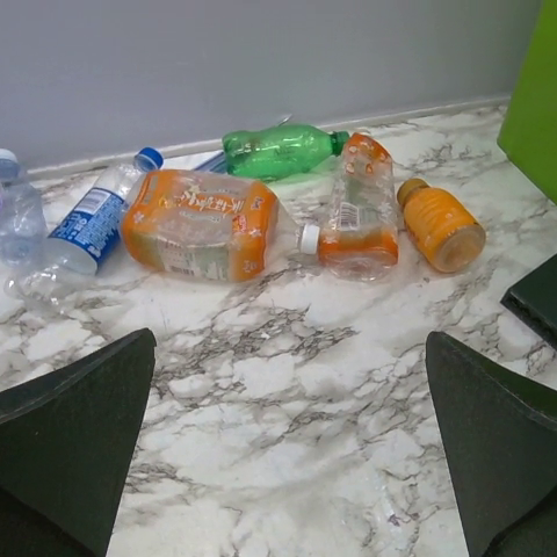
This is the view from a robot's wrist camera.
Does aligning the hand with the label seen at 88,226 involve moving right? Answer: no
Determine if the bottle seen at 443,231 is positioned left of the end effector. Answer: no
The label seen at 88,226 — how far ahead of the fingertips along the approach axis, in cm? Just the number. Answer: 25.7
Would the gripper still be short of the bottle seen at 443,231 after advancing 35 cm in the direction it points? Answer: no
